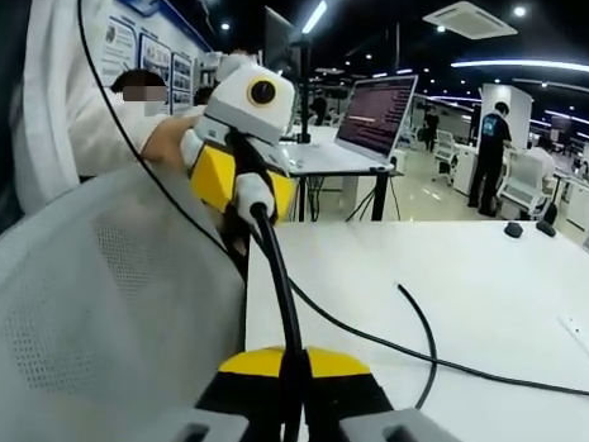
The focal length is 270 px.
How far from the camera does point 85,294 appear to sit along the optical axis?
0.505 ft

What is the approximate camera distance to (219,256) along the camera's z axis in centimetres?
38.6

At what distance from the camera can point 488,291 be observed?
40.2cm

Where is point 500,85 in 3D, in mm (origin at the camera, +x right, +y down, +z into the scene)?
(4429, -2989, 3928)

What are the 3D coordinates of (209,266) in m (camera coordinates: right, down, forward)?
(-0.116, 0.061, 0.348)

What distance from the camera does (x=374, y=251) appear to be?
0.541 meters

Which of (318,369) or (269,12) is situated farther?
(269,12)

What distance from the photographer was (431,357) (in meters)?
0.281

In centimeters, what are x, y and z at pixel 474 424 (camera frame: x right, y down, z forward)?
(20.0, 22.6, 17.9)

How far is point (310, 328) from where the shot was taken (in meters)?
0.342

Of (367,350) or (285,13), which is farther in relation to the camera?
(285,13)

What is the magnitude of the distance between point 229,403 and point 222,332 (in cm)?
27.1

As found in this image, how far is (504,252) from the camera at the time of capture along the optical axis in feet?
1.760

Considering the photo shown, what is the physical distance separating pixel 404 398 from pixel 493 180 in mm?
3435

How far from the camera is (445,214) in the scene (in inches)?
107.58

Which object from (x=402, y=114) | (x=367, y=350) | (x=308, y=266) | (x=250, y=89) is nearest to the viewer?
(x=250, y=89)

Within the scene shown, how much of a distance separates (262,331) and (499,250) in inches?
24.71

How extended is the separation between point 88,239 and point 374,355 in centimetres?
33.7

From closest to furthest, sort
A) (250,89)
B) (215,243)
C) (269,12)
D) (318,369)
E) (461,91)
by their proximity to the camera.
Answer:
1. (318,369)
2. (250,89)
3. (215,243)
4. (269,12)
5. (461,91)

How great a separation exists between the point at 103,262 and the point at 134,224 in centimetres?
6.2

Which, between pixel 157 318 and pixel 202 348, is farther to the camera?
pixel 202 348

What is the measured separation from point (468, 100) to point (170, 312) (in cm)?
643.3

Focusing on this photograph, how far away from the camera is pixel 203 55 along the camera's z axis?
360.1 centimetres
